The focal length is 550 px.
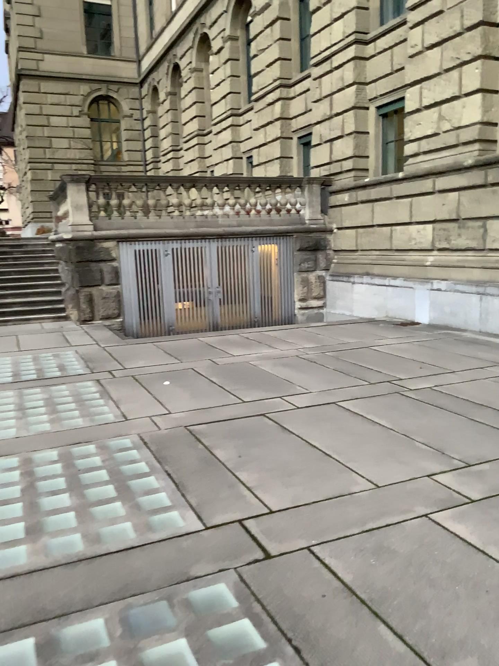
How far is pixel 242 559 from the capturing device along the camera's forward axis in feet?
8.75

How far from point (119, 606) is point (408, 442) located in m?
2.49

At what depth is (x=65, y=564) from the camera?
2652 mm

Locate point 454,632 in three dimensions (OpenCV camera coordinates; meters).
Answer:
(0.80, 1.18, 2.13)

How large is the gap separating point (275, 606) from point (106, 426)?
8.75 feet

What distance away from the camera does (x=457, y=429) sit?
432 centimetres

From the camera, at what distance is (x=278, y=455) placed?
3.95 meters

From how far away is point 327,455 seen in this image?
154 inches

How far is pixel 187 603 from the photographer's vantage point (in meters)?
2.35

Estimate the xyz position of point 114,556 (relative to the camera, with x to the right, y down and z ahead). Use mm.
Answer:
(-661, 1138, 2719)

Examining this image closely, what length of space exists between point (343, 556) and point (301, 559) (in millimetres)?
202

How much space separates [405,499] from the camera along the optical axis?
3205mm

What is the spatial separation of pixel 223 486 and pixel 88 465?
1016 millimetres

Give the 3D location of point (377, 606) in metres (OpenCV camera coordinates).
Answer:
(0.53, 1.16, 2.29)

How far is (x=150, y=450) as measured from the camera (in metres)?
4.09

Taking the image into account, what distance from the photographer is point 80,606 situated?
234 centimetres
